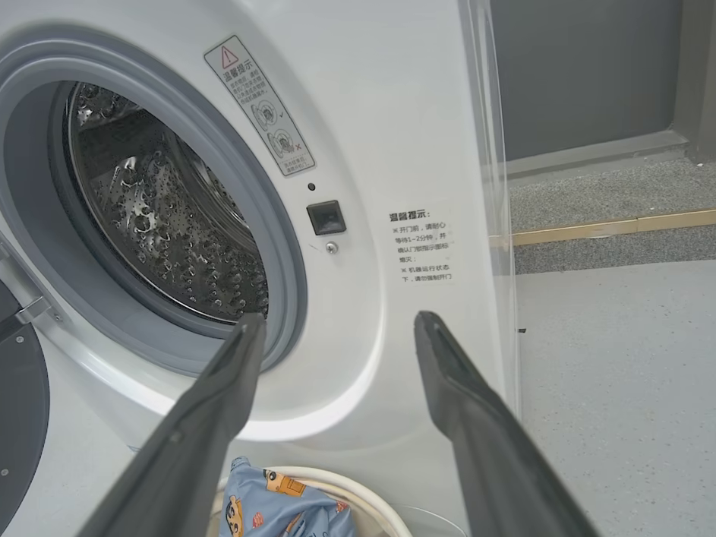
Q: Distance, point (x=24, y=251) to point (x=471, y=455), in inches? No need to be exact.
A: About 21 inches.
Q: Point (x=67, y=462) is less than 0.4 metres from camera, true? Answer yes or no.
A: No.
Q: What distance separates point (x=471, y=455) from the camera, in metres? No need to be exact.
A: It's about 0.07 metres away.
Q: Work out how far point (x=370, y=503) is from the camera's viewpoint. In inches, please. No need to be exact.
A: That's 15 inches.
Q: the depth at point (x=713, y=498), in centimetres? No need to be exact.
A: That's 47 centimetres.
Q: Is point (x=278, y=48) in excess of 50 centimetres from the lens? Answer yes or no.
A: No.
